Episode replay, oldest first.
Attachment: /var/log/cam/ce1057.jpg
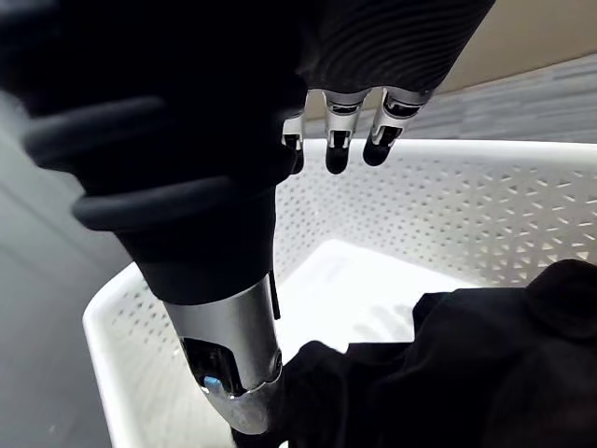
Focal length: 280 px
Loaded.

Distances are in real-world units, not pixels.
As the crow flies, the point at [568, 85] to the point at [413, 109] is 17cm.
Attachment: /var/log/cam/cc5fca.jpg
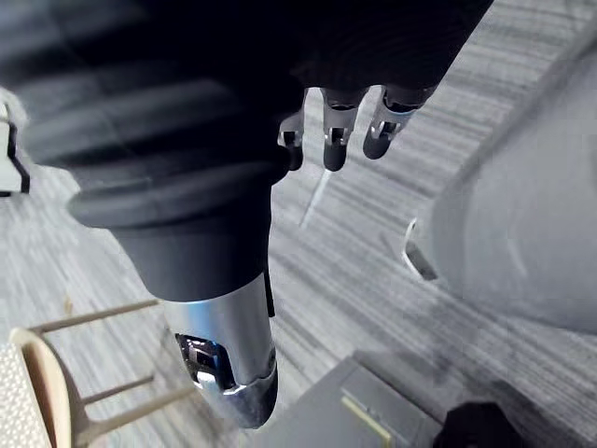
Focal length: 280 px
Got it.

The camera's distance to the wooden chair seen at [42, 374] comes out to 55cm.
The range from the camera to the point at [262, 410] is 8cm.
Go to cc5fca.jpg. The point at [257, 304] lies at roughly 7cm from the camera.
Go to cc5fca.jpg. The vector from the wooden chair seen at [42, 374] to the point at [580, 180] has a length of 81cm.
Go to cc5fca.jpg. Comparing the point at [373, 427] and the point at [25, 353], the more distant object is the point at [25, 353].
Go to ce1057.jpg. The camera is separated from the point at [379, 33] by 6cm.
